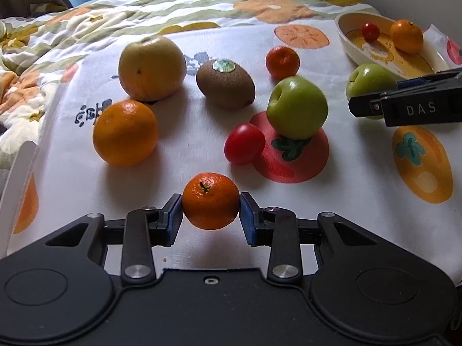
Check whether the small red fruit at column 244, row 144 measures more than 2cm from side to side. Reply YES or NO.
YES.
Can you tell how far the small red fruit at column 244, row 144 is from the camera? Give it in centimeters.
19.5cm.
